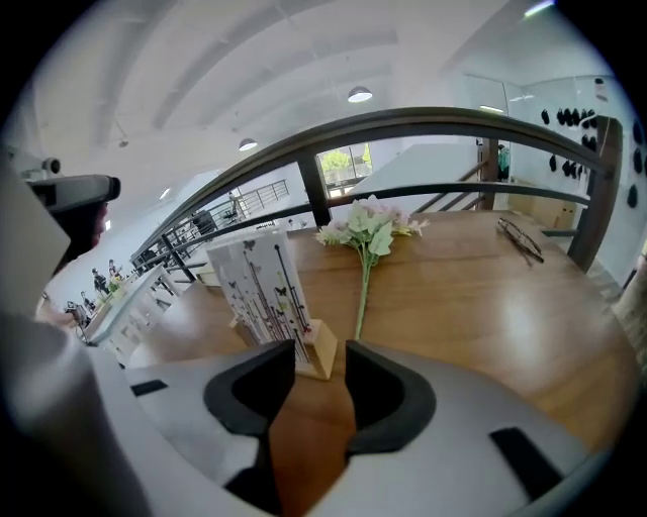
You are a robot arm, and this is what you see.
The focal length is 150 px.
The camera is separated from the surface at (282, 329) by 4.2 inches.
Along the camera's viewing axis, the surface at (233, 171) is 19.2 inches out.
The surface at (347, 233) is at a depth of 11.6 inches.
The surface at (458, 335) sits 4.8 inches from the camera.
The z-distance from the camera to the surface at (347, 255) is 11.6 inches.
The scene depth at the surface at (312, 278) is 10.6 inches.
